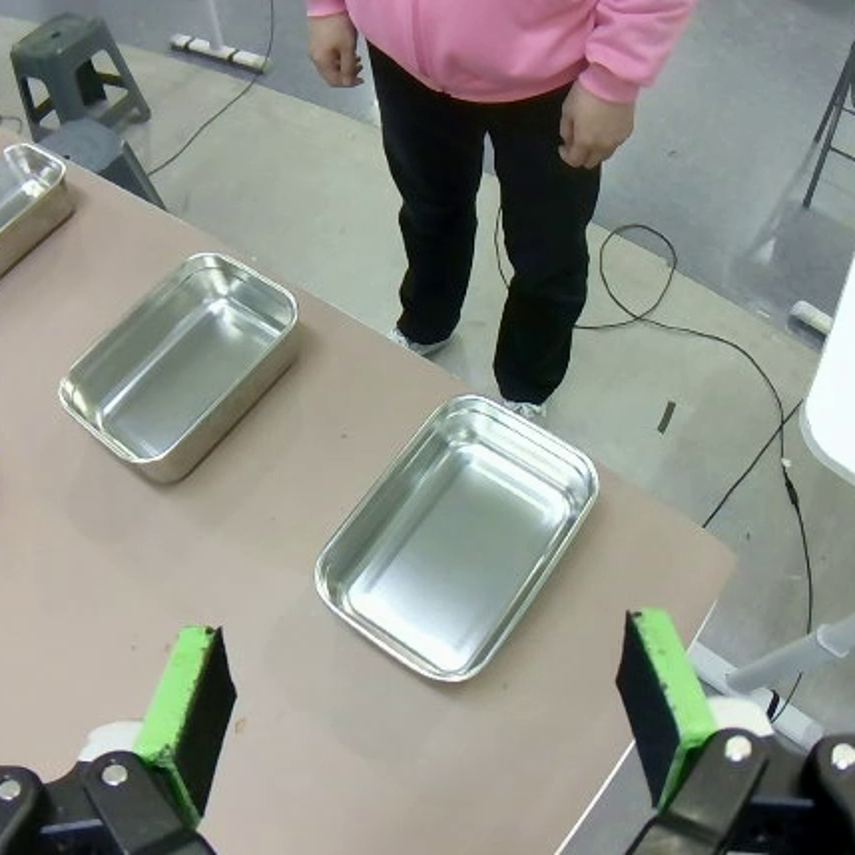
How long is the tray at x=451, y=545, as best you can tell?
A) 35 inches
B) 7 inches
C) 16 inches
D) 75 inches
B
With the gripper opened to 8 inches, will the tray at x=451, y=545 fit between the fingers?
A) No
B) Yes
B
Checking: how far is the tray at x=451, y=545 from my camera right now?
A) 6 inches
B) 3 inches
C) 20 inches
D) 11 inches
C
